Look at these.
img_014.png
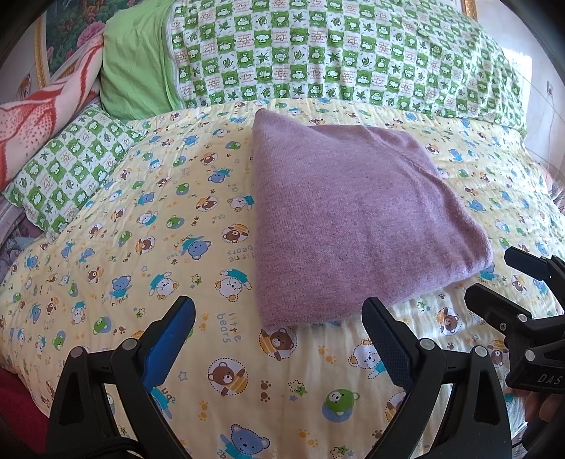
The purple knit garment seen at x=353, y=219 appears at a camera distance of 0.189 m.
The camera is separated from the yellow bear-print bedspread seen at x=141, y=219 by 0.297 m.
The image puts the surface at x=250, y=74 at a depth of 0.440 m.
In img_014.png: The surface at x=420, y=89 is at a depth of 0.410 m.
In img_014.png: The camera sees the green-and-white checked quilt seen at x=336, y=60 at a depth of 0.394 m.
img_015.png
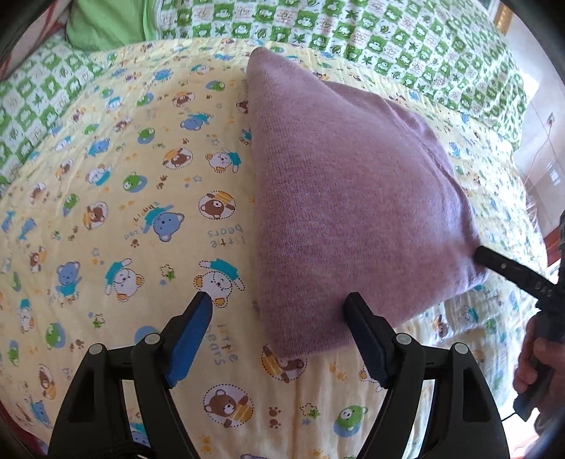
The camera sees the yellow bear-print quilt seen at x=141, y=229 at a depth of 0.166 m.
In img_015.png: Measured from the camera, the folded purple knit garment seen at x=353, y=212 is 0.141 m away.
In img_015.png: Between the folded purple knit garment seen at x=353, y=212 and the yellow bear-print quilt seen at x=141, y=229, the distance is 0.174 m.
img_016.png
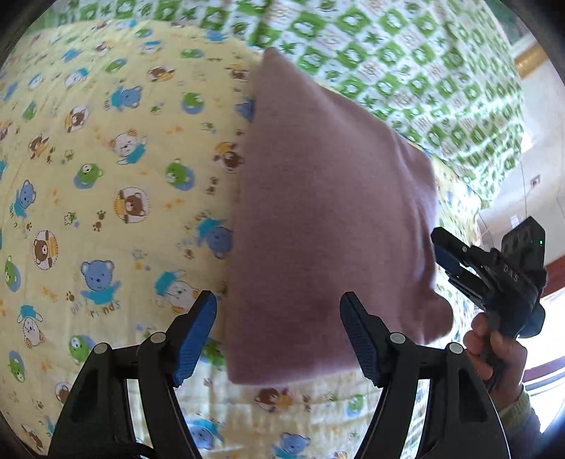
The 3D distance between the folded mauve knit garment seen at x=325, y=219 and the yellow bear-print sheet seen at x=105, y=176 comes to 0.182 m.
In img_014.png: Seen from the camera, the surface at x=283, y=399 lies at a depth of 0.137 m.
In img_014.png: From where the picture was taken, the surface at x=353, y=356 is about 0.157 m away.
